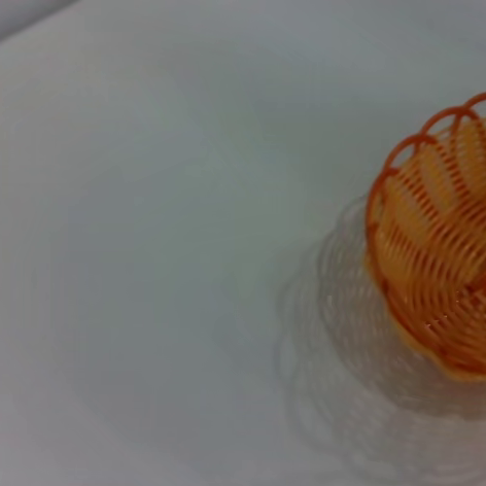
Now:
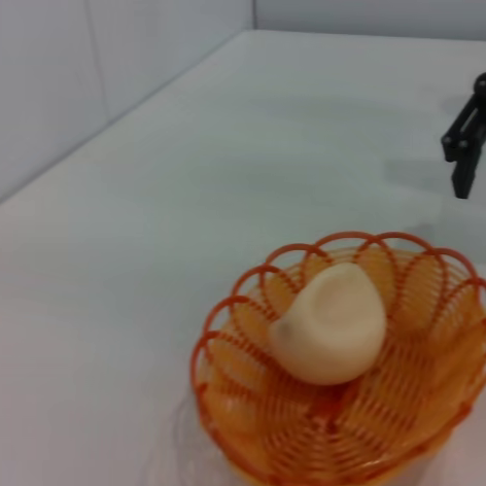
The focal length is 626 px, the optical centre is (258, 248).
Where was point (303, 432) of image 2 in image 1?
[459, 303]
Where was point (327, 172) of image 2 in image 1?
out of view
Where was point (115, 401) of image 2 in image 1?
[261, 206]
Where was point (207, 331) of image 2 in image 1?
[388, 166]
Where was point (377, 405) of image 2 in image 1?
out of view
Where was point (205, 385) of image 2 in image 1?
[376, 224]
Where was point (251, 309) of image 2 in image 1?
[436, 154]
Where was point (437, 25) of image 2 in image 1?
out of view
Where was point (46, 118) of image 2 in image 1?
out of view
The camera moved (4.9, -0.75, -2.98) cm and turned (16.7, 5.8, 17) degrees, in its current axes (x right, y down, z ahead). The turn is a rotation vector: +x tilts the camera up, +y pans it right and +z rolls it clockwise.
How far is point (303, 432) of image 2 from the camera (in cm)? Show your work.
Match in image 1: (459, 303)
Lens distortion: small
Corrected for the turn = (459, 303) rotated by (-16.7, -5.8, -17) degrees = (436, 434)
Disparity in x = 436 - 303 = 133 px
Pixels from centre = 436 - 258 = 178 px
Depth = (focal length * move right - pixels from centre * move ahead) / disparity = (626 * 4.9 - 178 * (-2.98)) / 133 = (3067.4 - (-530.44)) / 133 = 3597.84 / 133 = 27.1 cm
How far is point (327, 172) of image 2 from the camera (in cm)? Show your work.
Match in image 1: out of view, so can't triangulate
Depth: about 49.5 cm
